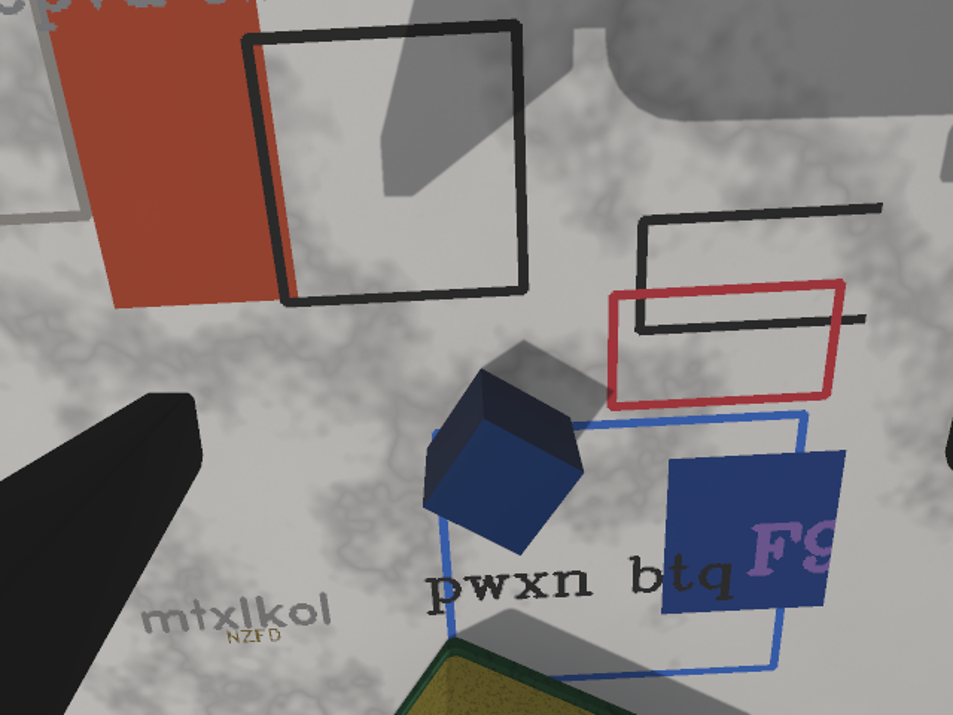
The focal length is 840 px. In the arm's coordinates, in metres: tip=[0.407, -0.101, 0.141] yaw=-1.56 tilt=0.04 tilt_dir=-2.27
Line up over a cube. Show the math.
Cube: at (501, 464)
Where the gripper would land: (531, 266)
Offset right in the image ≈ -0.007 m
Offset up in the image ≈ -0.036 m
Image right, in the arm's axes = (cos(yaw), sin(yaw)) = (cos(-1.56), sin(-1.56)) = (0.011, -1.000)
Image up, in the arm's axes = (-sin(yaw), cos(yaw)) = (1.000, 0.011)
Move = offset right × image right + offset up × image up = -0.007 × (0.011, -1.000) + (-0.036) × (1.000, 0.011) = (-0.036, 0.007) m
Target = tip + move = (0.407, -0.101) + (-0.036, 0.007) = (0.371, -0.094) m
Length of the move = √((-0.036)² + 0.007²) = 0.037 m
Lined up before moving (within 0.02 m)? 0.037 ≥ 0.02, so no
